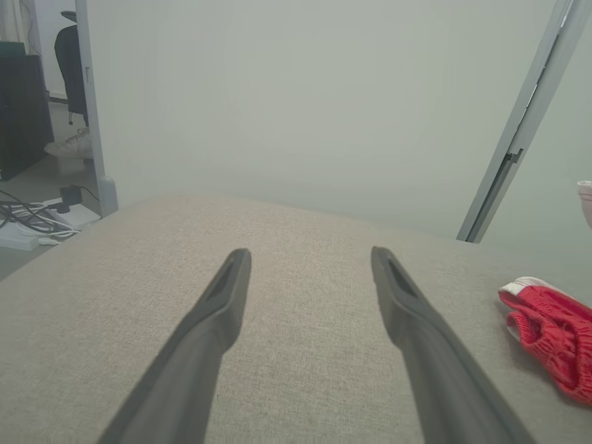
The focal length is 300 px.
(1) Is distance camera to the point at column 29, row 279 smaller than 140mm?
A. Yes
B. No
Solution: B
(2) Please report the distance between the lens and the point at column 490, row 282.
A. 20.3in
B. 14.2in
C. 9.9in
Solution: B
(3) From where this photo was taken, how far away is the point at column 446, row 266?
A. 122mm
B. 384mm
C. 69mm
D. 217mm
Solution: B
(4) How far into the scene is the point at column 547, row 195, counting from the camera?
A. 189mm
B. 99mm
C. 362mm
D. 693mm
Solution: D
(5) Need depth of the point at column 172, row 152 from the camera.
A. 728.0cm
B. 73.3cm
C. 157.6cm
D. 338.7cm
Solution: B
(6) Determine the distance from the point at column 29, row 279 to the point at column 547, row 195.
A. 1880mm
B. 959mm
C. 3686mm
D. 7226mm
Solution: B
